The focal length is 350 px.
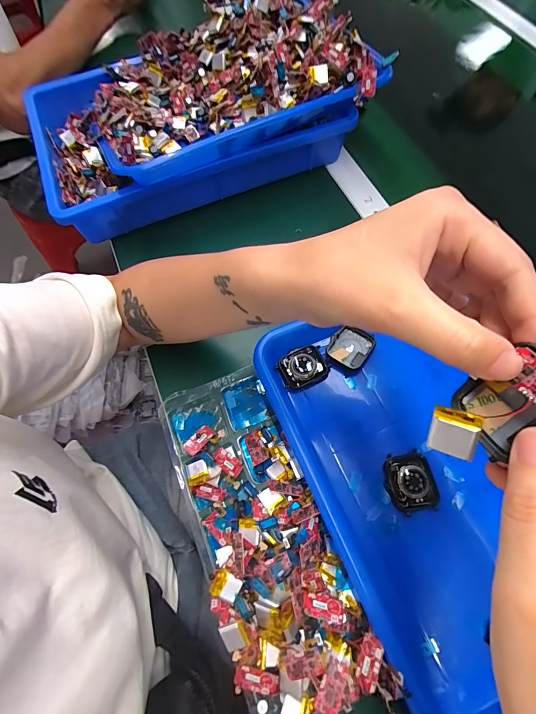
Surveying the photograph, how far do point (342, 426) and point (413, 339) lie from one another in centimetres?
19.9

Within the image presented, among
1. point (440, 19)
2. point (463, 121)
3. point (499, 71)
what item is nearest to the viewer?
point (440, 19)

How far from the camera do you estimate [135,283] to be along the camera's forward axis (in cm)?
28.5

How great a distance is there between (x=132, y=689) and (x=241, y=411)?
21.6 centimetres

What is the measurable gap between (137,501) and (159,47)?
2.000 ft

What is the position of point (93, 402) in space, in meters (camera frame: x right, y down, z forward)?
(-0.390, 0.102, 0.779)

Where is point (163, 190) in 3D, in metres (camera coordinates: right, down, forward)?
(-0.119, -0.190, 0.396)

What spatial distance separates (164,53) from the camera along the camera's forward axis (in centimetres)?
48.9

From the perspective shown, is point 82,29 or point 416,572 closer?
point 416,572

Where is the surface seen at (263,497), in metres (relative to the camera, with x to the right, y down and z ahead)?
(-0.003, 0.116, 0.287)

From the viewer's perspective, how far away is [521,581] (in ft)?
0.36

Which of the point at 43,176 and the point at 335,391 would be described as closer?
the point at 335,391

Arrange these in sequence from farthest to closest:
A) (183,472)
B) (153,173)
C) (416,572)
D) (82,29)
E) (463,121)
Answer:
1. (463,121)
2. (82,29)
3. (153,173)
4. (183,472)
5. (416,572)

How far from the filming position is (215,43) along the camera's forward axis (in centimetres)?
46.4

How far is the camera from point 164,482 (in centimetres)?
44.5

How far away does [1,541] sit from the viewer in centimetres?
20.6

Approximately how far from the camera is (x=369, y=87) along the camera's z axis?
371 mm

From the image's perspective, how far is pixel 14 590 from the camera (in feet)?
0.68

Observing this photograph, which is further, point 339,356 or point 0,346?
point 339,356

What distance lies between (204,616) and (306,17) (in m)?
0.71

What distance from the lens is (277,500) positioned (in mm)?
289

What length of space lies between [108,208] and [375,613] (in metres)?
0.46

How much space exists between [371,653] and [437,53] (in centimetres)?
143.8
